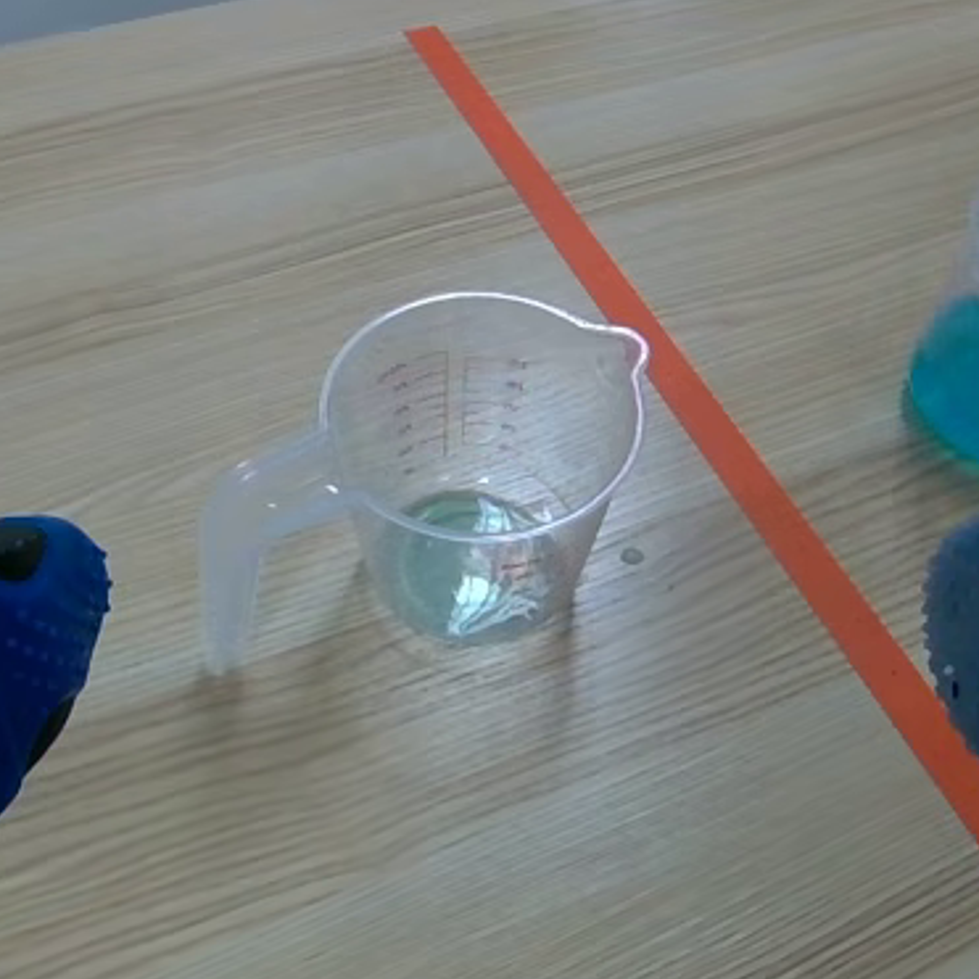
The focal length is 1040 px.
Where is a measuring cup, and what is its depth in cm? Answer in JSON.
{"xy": [476, 431], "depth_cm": 36.3}
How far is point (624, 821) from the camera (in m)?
0.32
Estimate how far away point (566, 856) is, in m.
0.31
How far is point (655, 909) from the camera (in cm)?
30.6
